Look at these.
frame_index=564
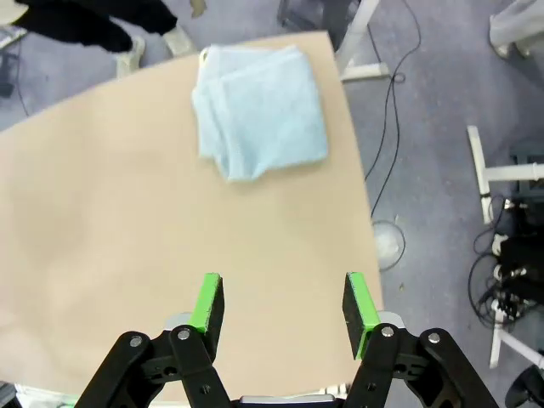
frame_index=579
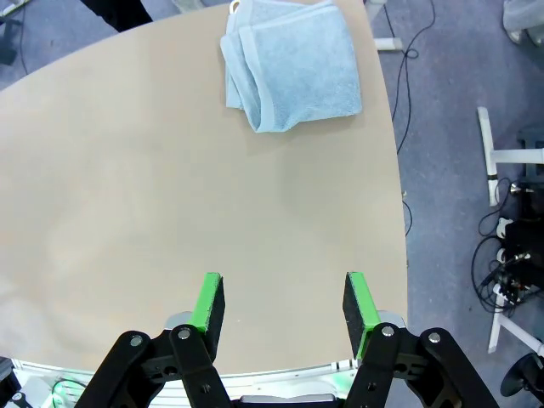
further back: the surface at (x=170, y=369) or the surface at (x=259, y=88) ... surface at (x=259, y=88)
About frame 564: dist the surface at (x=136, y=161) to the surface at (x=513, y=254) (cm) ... 152.5
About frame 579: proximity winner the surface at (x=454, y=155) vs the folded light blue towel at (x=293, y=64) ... folded light blue towel at (x=293, y=64)
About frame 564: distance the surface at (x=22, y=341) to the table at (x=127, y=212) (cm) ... 44.0
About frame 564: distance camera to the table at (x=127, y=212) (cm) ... 45.9
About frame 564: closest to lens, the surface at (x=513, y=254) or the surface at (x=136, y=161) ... surface at (x=136, y=161)
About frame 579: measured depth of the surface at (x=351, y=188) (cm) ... 43.4
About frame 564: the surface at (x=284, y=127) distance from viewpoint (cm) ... 42.0
